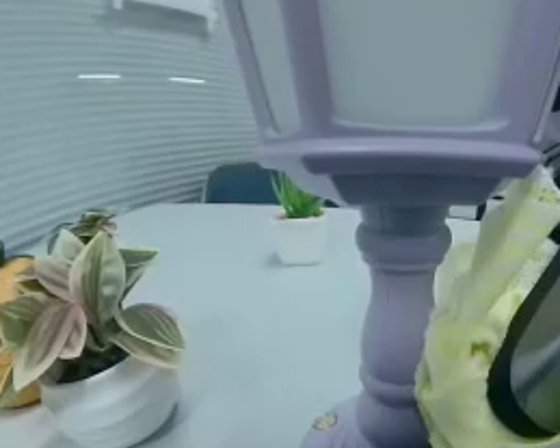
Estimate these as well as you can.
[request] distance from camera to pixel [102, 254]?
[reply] Approximately 15 centimetres
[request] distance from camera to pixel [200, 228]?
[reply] Approximately 56 centimetres
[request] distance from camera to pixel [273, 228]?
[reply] Approximately 33 centimetres
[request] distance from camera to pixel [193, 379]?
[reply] Approximately 18 centimetres
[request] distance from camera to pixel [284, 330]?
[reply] Approximately 21 centimetres
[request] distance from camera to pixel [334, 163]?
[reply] Approximately 5 centimetres
